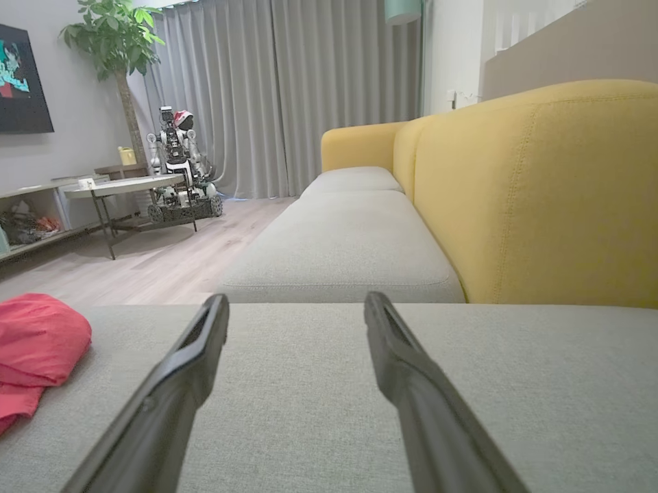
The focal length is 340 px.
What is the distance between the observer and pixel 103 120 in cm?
311.5

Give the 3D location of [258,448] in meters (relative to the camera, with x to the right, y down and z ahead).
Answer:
(-0.061, 0.175, 0.274)

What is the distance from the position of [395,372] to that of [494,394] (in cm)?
30.6

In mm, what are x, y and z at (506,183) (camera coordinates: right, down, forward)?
(296, -104, 611)

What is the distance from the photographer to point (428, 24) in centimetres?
318.8

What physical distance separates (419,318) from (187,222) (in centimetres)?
288.7

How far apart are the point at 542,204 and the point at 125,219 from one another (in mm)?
3460

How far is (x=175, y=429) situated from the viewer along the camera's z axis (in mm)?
66

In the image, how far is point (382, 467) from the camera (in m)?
0.258

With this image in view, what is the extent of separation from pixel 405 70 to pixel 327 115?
85.9 centimetres

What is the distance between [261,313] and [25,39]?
3.215 m

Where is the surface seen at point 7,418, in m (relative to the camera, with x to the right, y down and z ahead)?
(-0.330, 0.176, 0.292)

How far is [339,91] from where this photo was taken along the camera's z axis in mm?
3695

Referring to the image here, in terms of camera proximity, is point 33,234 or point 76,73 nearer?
point 33,234

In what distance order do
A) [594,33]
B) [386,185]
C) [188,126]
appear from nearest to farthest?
[594,33], [386,185], [188,126]

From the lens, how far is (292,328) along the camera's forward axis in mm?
461

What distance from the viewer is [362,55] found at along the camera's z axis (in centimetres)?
358.7

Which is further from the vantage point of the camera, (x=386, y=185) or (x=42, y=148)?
(x=42, y=148)

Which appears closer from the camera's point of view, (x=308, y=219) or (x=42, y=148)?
(x=308, y=219)

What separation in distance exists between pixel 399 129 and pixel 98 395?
281.7 cm

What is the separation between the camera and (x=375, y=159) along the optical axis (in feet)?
9.565

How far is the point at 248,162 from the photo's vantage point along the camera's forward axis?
13.146 feet

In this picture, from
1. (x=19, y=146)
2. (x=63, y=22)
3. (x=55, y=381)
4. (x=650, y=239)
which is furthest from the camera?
(x=63, y=22)
